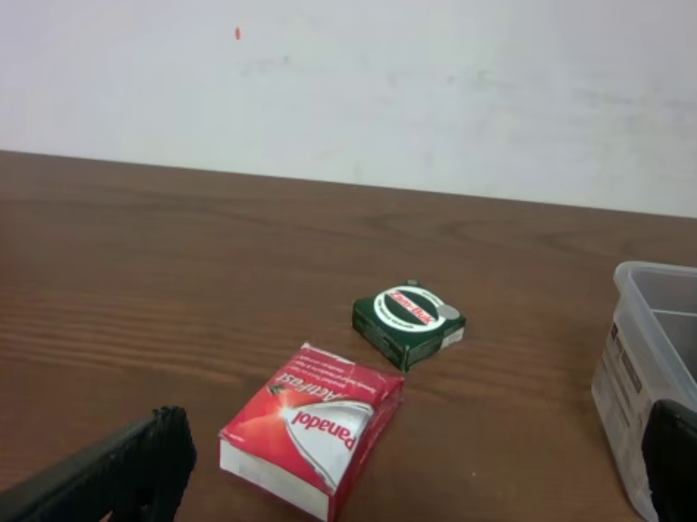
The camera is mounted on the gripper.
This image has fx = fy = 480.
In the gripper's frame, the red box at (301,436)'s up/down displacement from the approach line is 4.7 inches down.
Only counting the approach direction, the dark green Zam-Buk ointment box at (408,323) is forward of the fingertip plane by 8.7 inches.
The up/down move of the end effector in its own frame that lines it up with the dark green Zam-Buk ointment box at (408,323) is 4.8 inches down.
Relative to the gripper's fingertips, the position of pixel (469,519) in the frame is lower.
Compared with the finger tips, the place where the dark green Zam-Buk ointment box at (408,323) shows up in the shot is higher.
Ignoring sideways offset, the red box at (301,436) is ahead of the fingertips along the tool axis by 4.3 inches.
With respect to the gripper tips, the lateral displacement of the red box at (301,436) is 2.1 inches left.
